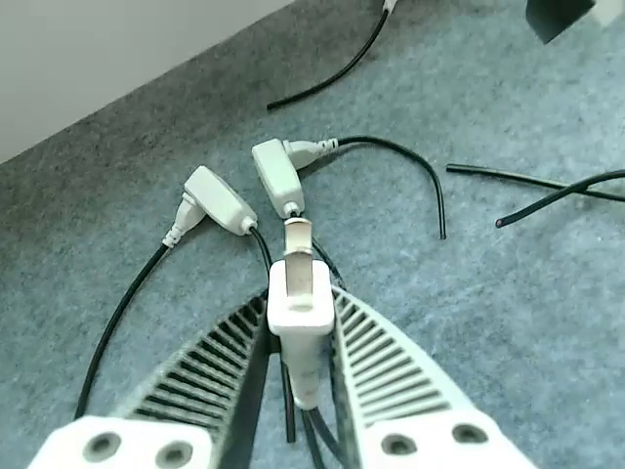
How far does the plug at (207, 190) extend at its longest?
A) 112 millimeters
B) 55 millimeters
B
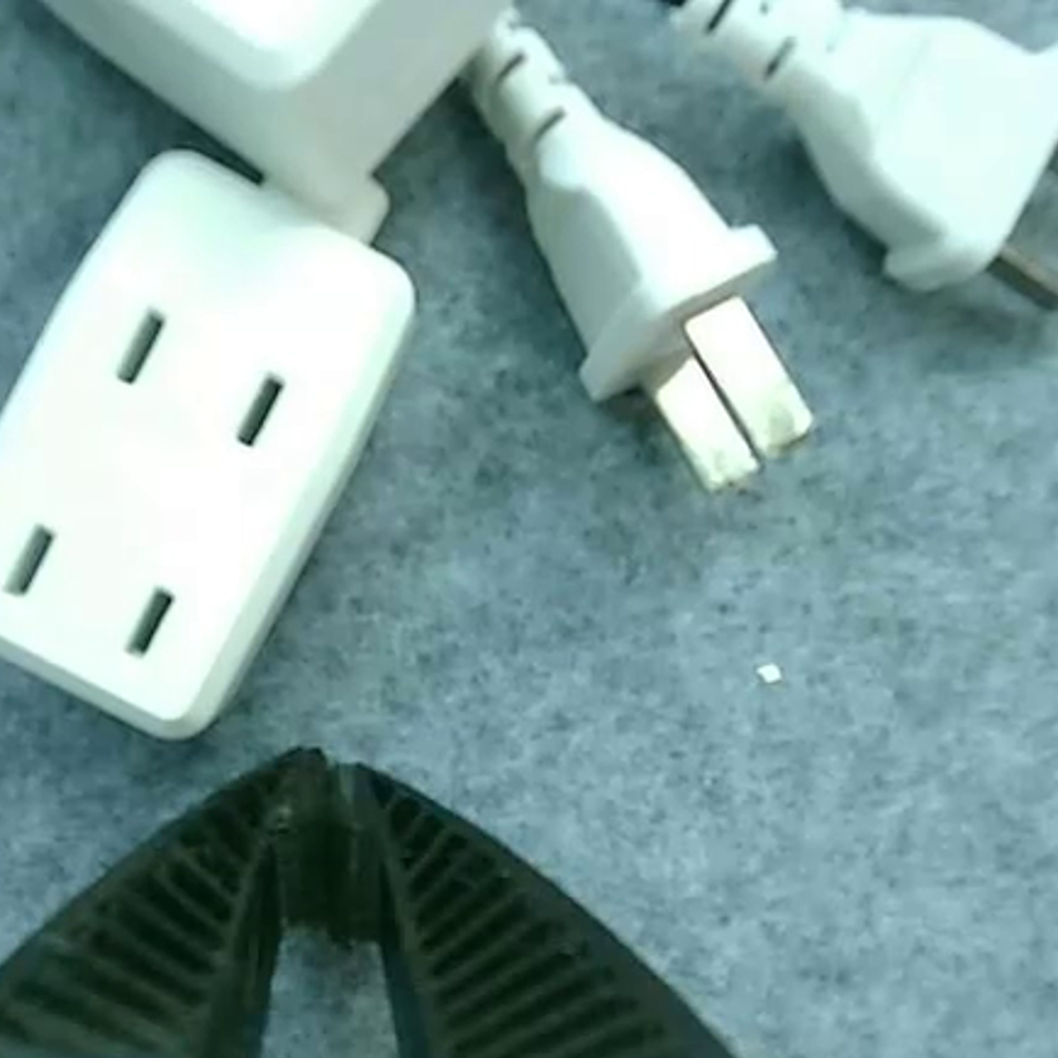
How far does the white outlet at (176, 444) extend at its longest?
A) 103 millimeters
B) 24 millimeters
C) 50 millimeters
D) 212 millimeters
C
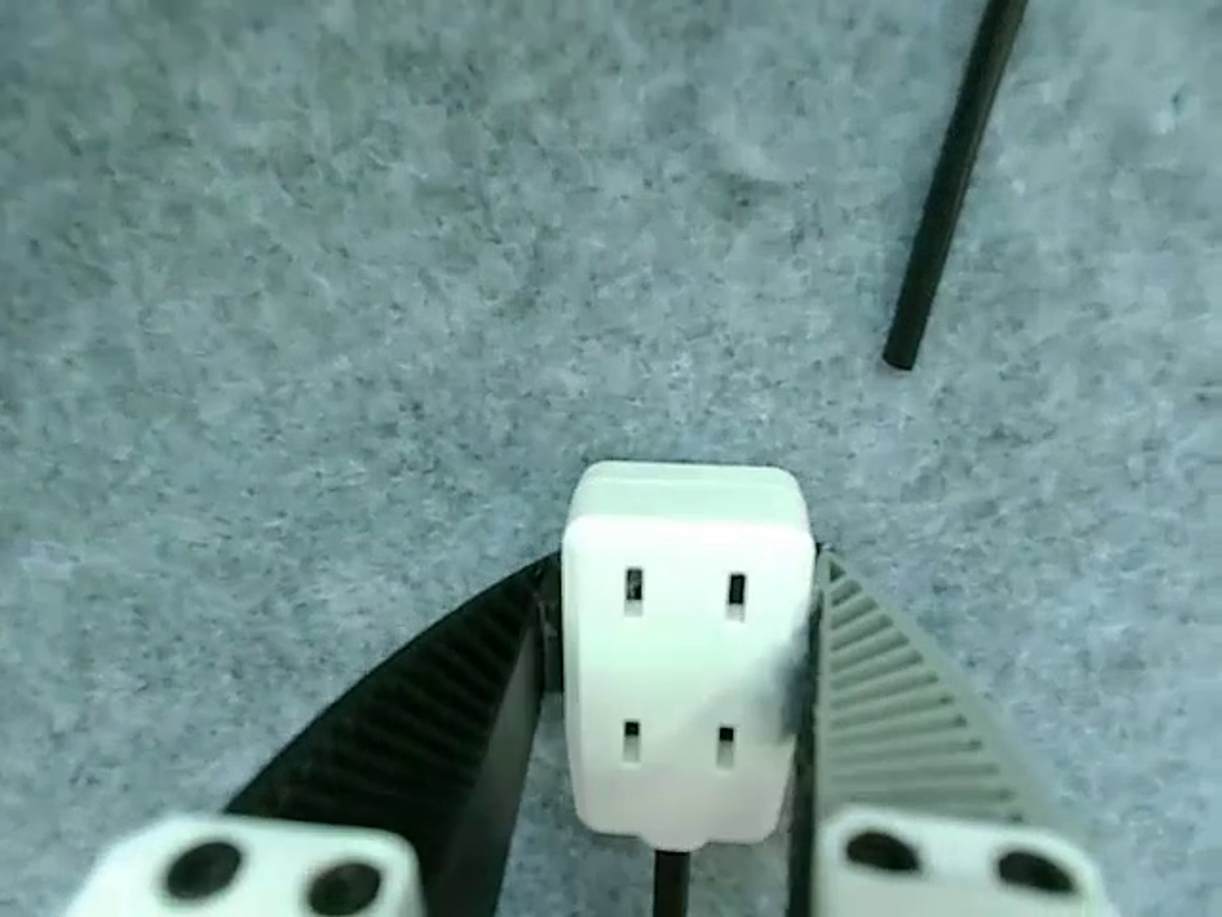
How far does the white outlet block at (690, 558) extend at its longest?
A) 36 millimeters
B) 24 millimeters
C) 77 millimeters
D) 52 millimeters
D
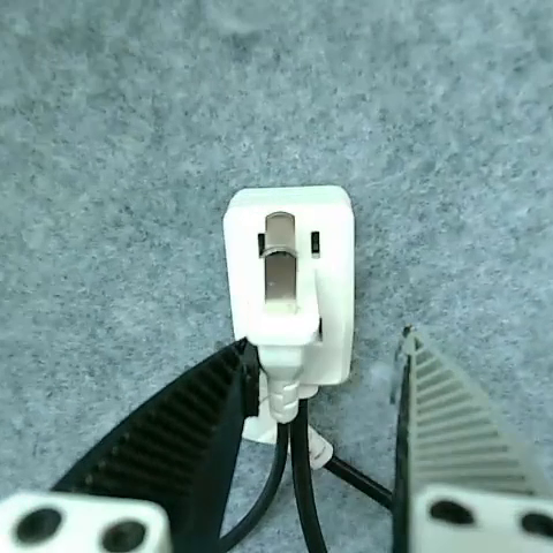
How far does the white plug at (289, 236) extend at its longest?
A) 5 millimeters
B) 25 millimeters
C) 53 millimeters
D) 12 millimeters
C
